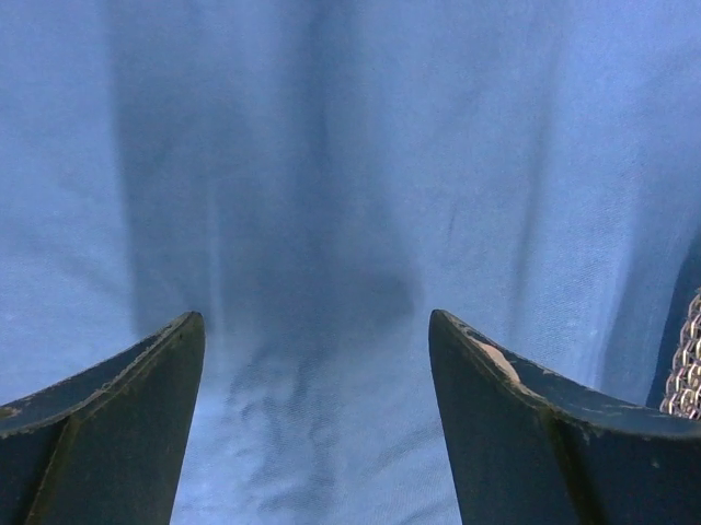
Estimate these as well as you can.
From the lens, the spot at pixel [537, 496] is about 0.08 m away.
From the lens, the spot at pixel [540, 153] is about 0.15 m away.
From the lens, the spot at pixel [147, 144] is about 0.13 m away.
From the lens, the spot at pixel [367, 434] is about 0.17 m away.
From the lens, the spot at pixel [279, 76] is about 0.13 m away.
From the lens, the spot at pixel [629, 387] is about 0.18 m away.
